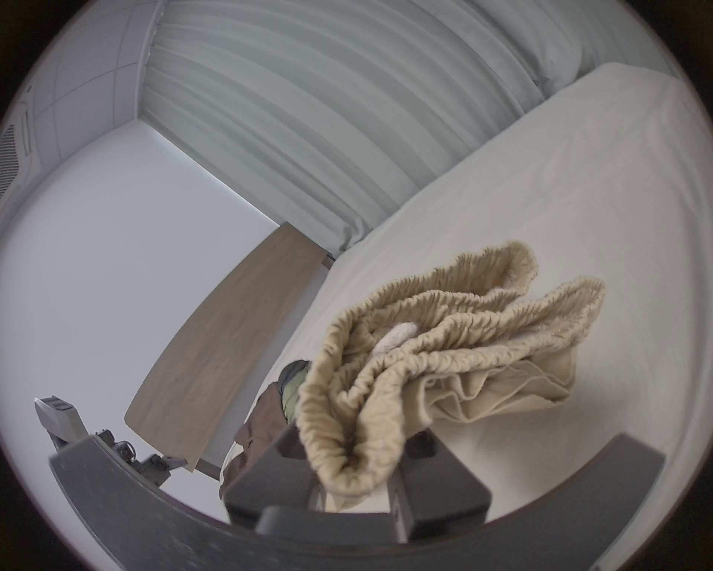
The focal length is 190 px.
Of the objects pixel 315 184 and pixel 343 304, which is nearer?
pixel 343 304

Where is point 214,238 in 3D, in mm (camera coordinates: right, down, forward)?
(-889, -298, 1025)

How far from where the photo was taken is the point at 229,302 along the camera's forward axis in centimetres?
90.0

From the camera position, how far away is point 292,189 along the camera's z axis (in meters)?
1.08

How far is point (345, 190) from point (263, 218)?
2.197 ft

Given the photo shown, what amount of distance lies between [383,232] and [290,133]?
0.75 meters

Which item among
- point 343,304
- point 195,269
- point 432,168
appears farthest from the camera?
point 195,269

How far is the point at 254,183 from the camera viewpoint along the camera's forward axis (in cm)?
109.1

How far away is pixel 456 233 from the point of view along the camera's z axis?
0.38 meters

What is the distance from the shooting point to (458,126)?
1.988 feet

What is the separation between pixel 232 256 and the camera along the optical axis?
1.06m

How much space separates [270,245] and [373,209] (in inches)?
26.81

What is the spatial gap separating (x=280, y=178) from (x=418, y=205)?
2.795 feet

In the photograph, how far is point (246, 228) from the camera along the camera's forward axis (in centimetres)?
118.1

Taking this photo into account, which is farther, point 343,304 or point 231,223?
point 231,223

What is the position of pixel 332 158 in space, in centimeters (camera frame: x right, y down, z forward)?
(-12.7, -68.4, 91.5)

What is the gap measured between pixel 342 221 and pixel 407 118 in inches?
26.70

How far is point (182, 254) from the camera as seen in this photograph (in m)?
0.88

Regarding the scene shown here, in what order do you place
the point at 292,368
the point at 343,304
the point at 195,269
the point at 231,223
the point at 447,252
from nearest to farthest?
the point at 447,252 < the point at 292,368 < the point at 343,304 < the point at 195,269 < the point at 231,223

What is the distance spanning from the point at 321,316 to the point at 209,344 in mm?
587

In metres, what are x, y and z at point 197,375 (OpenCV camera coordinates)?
(-0.724, 0.407, 0.678)

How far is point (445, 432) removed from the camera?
0.15 meters

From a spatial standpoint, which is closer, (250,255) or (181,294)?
(181,294)
